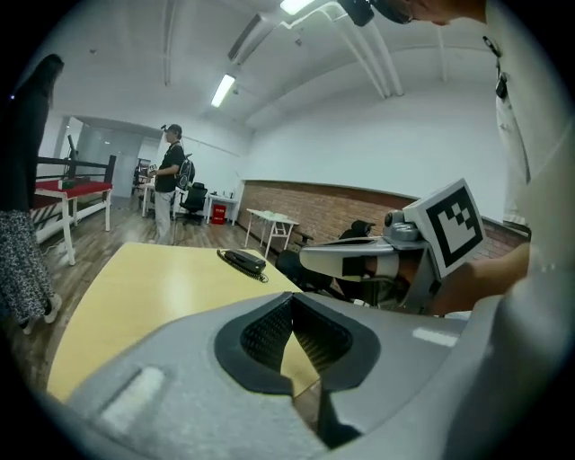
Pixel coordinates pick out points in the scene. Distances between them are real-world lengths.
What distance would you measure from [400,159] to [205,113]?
4701 millimetres

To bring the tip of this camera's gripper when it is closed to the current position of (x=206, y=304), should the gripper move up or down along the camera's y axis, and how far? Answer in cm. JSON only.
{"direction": "down", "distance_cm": 12.8}

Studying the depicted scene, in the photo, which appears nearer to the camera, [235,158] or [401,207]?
[401,207]

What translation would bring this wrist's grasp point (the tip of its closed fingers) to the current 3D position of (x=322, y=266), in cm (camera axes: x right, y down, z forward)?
(3.1, -0.9, 4.1)

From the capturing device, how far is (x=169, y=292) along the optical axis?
24.8cm

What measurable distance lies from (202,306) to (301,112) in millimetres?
3294

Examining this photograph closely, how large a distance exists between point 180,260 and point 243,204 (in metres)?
3.763

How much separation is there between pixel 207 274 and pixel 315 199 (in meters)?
1.903

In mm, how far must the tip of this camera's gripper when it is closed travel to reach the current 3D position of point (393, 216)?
147

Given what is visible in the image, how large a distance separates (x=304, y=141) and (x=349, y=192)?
1.310 m

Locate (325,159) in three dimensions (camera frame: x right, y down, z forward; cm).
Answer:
(53.9, -100.8, 184.3)

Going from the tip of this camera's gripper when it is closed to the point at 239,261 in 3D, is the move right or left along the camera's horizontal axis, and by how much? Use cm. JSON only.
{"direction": "left", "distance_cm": 18.8}

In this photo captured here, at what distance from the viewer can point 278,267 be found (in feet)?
3.931

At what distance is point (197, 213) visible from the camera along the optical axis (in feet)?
11.696

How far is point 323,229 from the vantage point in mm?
1903

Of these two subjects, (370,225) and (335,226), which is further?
(335,226)

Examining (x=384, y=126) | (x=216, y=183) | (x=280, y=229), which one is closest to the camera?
(x=384, y=126)

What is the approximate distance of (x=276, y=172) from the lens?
2709 millimetres

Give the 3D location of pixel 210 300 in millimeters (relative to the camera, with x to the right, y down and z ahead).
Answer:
(-194, 181, 285)

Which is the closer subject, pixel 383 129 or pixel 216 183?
pixel 383 129

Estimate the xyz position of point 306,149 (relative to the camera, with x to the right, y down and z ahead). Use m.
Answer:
(0.303, -1.340, 2.127)

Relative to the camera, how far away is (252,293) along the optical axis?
36.5 cm

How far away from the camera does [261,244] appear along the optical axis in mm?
2898

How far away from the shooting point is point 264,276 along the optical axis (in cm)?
48.0

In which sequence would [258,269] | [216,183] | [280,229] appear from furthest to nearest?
[216,183]
[280,229]
[258,269]

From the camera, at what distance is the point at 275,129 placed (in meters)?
2.932

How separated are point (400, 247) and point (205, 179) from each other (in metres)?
4.471
